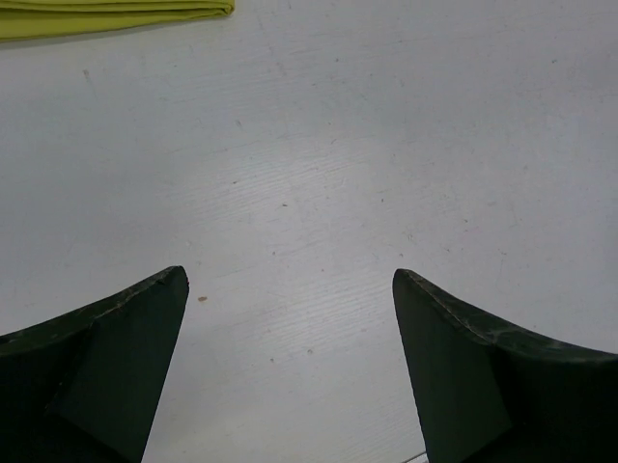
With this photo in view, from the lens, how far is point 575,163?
0.427 metres

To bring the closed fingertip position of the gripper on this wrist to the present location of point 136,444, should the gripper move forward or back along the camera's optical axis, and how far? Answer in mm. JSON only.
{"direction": "back", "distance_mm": 48}

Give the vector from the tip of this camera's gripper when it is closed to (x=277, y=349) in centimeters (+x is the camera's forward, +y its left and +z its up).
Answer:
(17.6, 2.4, -8.5)

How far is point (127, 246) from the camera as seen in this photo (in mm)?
294

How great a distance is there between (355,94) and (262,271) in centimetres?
19.4

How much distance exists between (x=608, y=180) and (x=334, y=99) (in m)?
0.355

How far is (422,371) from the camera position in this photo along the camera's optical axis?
109mm

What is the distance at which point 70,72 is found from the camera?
0.288 metres

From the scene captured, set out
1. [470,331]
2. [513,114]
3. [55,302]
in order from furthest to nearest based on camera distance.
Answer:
[513,114] > [55,302] > [470,331]

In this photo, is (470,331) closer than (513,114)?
Yes

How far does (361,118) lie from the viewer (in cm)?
35.6

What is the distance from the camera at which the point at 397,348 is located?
35.7 centimetres

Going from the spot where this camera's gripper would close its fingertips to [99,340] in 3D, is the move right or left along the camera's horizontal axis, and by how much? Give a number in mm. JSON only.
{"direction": "left", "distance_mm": 44}

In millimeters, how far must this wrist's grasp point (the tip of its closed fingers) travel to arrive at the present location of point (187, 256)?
186

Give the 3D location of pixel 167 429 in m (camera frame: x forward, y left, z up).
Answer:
(0.297, 0.119, -0.161)

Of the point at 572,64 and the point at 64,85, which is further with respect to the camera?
the point at 572,64

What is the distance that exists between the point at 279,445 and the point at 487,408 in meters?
0.303

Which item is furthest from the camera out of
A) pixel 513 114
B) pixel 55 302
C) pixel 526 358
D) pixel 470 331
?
pixel 513 114

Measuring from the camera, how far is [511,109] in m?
0.406

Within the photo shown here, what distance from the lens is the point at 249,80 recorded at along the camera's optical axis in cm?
32.8

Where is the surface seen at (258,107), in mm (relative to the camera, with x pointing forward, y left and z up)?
(329, 47, 117)

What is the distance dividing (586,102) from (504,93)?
119 millimetres

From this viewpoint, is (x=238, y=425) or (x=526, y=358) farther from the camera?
(x=238, y=425)

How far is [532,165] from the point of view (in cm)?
41.0

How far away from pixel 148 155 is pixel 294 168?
0.126 m

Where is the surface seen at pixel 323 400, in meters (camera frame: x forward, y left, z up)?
(0.336, -0.011, -0.153)

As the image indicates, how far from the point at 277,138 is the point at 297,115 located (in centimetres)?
3.0
